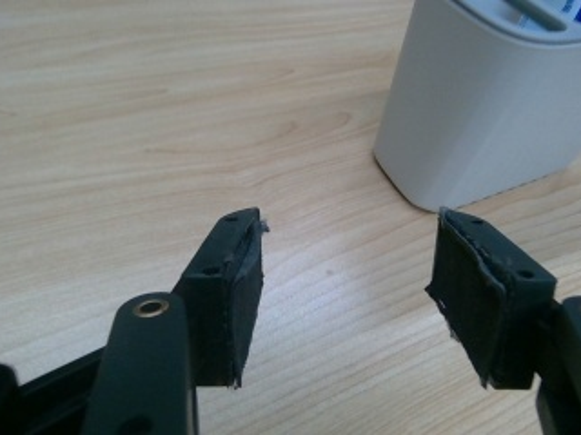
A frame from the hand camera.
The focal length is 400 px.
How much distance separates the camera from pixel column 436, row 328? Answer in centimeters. 18.9 centimeters
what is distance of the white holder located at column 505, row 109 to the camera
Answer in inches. 6.7 inches
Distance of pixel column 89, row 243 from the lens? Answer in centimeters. 20.2 centimeters
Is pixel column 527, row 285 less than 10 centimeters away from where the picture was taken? Yes
